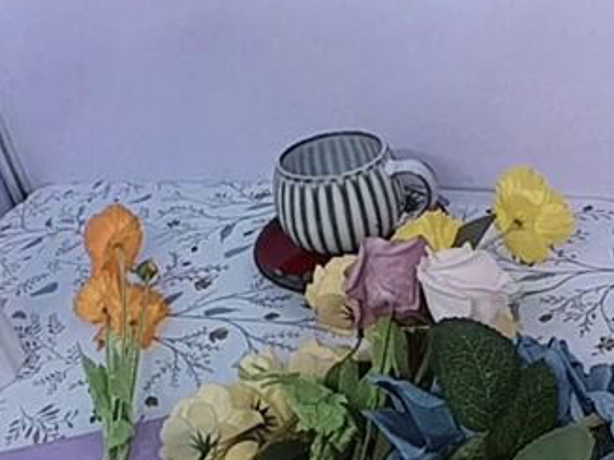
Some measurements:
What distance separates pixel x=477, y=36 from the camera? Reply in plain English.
Roughly 49.2 centimetres from the viewpoint.

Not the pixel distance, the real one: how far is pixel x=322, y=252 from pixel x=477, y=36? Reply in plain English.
It comes to 21.6 centimetres.

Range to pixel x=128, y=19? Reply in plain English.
Pixel x=128, y=19 sits about 62.6 centimetres away.

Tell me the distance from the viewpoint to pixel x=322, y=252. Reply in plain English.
I'd say 48.8 centimetres.

